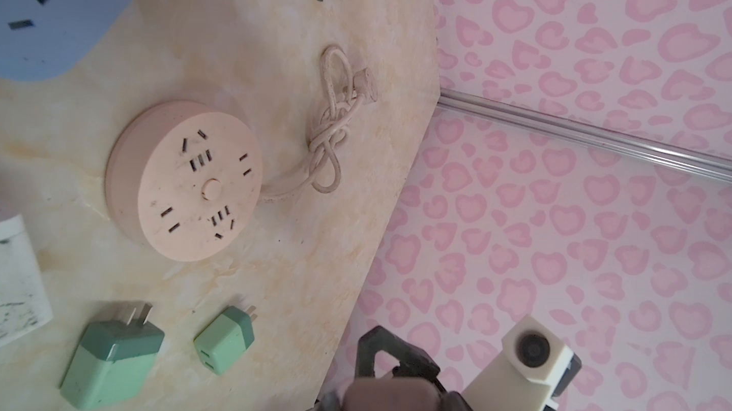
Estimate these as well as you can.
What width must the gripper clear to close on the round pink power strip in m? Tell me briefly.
Side to side, the width of the round pink power strip is about 0.099 metres.
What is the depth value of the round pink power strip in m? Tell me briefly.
The round pink power strip has a depth from the camera of 0.210 metres.
